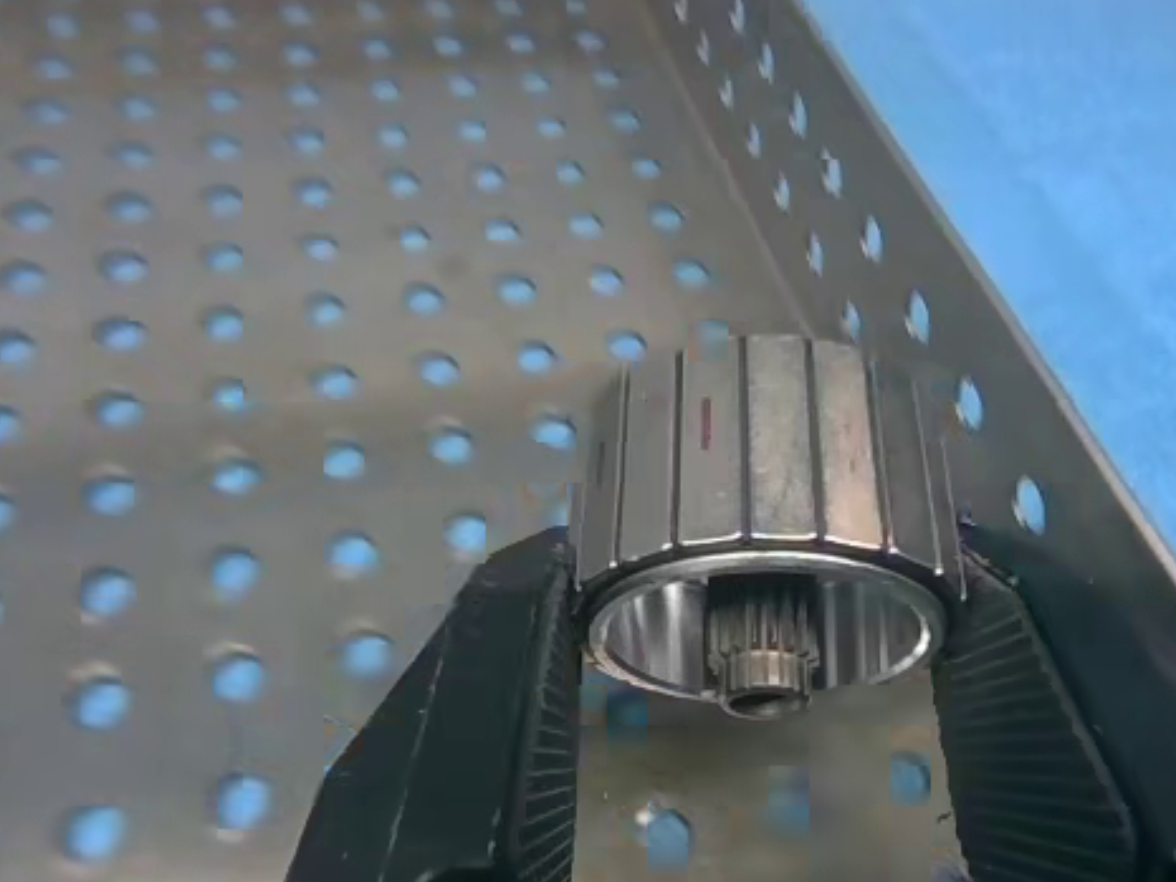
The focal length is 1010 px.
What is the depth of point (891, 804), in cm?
12.0
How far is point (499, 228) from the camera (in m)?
0.176
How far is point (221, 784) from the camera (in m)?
0.116
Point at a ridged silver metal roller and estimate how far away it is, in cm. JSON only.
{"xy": [762, 499], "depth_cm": 8.3}
